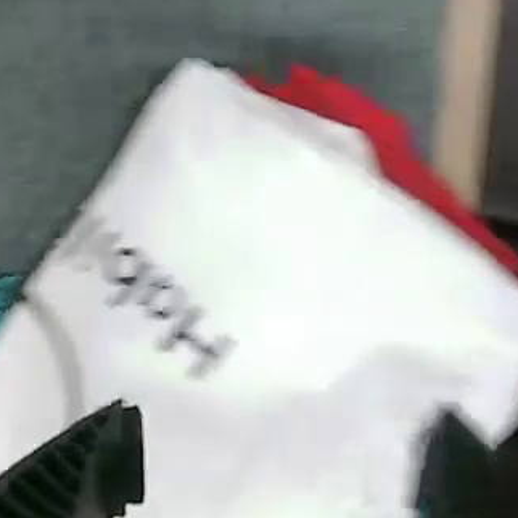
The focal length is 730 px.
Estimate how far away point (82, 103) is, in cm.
29.6
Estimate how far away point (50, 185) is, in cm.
29.8
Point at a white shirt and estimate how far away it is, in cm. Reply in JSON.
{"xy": [285, 365], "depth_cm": 24.2}
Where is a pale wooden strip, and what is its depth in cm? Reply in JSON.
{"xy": [473, 60], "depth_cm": 28.3}
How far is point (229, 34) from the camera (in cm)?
29.1
